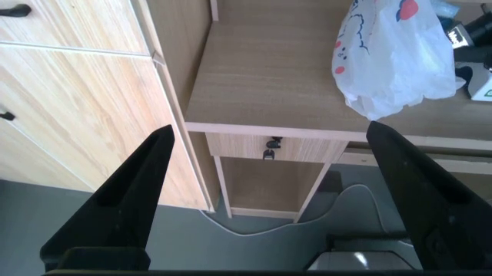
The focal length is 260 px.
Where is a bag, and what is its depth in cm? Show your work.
Location: (393, 61)
Endpoints: (332, 60), (453, 60)
Apparent span = 453 − 332 = 121 px
Physical span ≈ 18.2 cm
Depth = focal length × physical span / apparent span = 260 × 18.2 / 121 = 39.1 cm
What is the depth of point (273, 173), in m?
1.060
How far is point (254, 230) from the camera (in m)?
1.056
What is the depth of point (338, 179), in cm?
117.8
